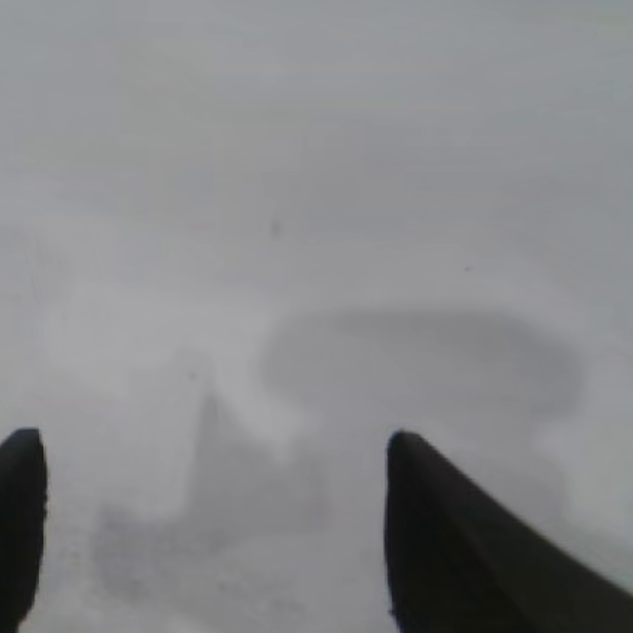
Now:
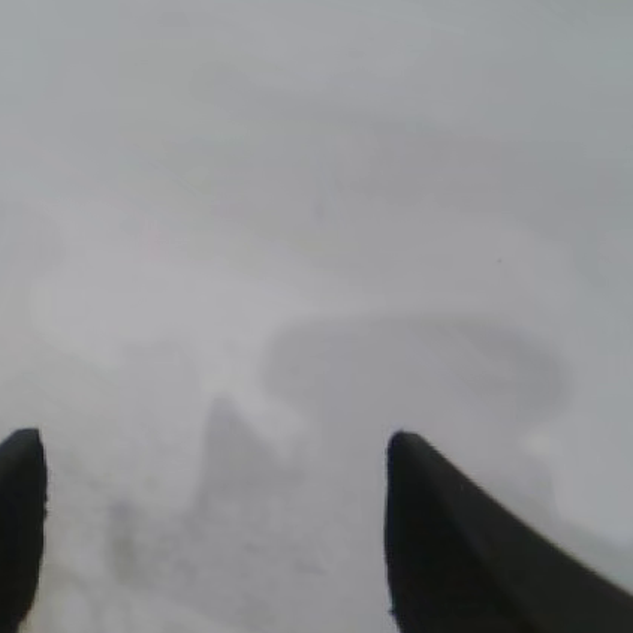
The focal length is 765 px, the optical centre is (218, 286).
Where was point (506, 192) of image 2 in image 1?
[465, 195]
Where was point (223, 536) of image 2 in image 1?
[198, 577]
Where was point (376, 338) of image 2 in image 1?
[342, 357]
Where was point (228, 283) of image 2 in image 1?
[187, 310]
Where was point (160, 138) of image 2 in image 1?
[109, 165]
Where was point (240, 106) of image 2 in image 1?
[187, 127]
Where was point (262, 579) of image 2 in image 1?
[241, 621]
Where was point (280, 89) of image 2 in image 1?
[227, 105]
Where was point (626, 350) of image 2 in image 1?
[600, 352]
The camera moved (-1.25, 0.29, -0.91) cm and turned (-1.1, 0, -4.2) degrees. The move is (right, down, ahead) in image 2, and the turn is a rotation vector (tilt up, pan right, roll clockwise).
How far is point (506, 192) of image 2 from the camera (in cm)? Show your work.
In image 1: (465, 195)
Lens distortion: small
Corrected for the turn = (465, 195) rotated by (1.1, 0, 4.2) degrees = (472, 198)
Shift in x = 472 − 506 = -34 px
Pixels from centre = 472 − 218 = 254 px
Depth = (focal length × move right − pixels from centre × move ahead) / shift = (765 × (-1.25) − 254 × (-0.91)) / (-34) = (-956.25 − (-231.14)) / (-34) = -725.11 / (-34) = 21.3 cm
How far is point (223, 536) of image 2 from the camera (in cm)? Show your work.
In image 1: (198, 577)
Lens distortion: small
Corrected for the turn = (198, 577) rotated by (1.1, 0, 4.2) degrees = (178, 558)
Shift in x = 178 − 223 = -45 px
Pixels from centre = 178 − 218 = -40 px
Depth = (focal length × move right − pixels from centre × move ahead) / shift = (765 × (-1.25) − (-40) × (-0.91)) / (-45) = (-956.25 − 36.4) / (-45) = -992.65 / (-45) = 22.1 cm
